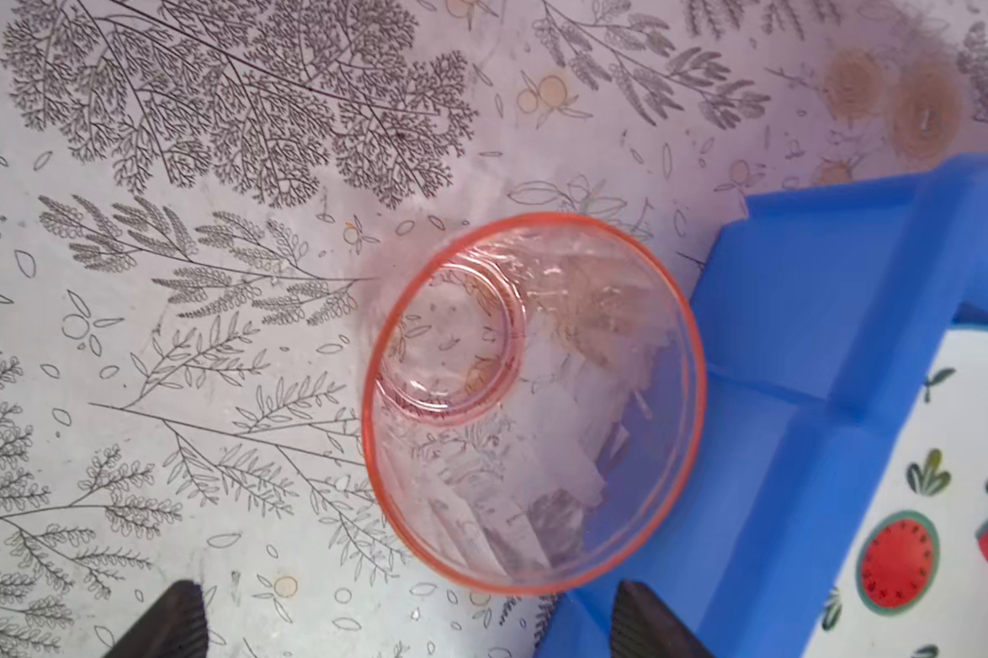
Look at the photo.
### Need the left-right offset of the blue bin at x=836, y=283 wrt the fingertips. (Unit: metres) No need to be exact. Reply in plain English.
In the left-right direction, the blue bin at x=836, y=283 is displaced from the claw by 0.13 metres right.

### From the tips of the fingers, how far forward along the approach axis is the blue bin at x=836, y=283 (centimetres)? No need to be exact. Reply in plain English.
The axial distance from the jaws to the blue bin at x=836, y=283 is 9 centimetres.

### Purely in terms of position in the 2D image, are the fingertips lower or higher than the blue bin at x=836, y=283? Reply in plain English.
The fingertips are lower in the 2D image.

